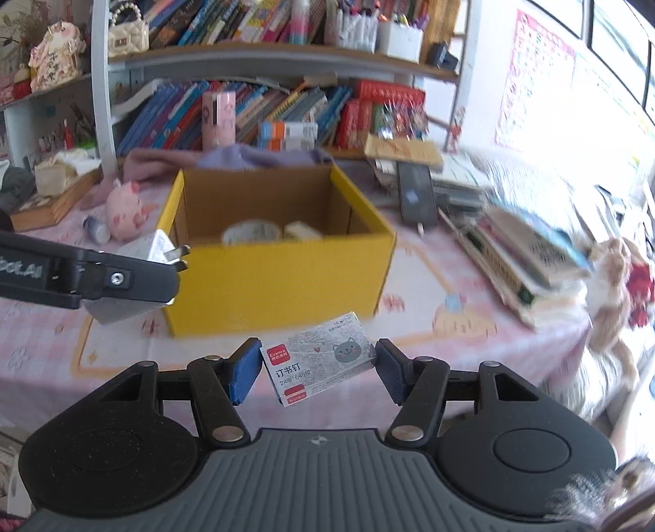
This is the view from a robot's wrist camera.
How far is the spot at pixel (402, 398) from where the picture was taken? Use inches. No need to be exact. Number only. 4
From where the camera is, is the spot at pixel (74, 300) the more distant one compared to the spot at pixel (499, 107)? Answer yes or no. No
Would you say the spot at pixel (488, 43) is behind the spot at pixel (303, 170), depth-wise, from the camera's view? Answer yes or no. Yes
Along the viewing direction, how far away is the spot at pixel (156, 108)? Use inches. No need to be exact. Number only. 25
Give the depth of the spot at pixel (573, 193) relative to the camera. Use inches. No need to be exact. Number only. 42
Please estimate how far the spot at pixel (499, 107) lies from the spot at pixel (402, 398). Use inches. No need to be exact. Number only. 54
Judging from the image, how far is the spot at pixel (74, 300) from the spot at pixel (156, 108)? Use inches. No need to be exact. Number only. 31
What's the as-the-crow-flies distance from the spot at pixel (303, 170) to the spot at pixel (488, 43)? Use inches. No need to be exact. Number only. 42
